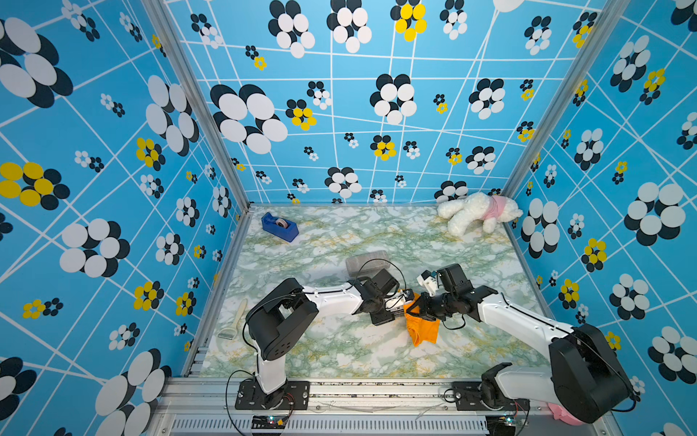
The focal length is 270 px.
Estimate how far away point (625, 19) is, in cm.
68.6
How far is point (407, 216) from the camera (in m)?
1.191
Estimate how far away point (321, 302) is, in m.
0.528
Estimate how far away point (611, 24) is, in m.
0.707
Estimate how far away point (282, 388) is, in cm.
66.2
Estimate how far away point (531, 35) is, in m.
0.765
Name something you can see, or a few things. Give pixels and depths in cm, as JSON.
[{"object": "blue tape dispenser", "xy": [286, 230], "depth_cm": 106.4}, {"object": "white plush toy pink shirt", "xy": [490, 209], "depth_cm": 107.6}, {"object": "aluminium front rail", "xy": [196, 406], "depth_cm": 74.8}]
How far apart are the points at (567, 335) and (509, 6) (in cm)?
82.8
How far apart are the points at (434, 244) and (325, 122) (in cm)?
63.5
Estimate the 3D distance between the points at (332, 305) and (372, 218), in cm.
67.2
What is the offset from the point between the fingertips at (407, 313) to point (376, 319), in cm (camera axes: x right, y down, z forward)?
-10.0, 0.8, -3.4
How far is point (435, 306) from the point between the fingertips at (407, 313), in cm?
11.9
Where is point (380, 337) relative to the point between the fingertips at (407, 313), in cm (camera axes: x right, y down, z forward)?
-8.2, 8.5, 1.7
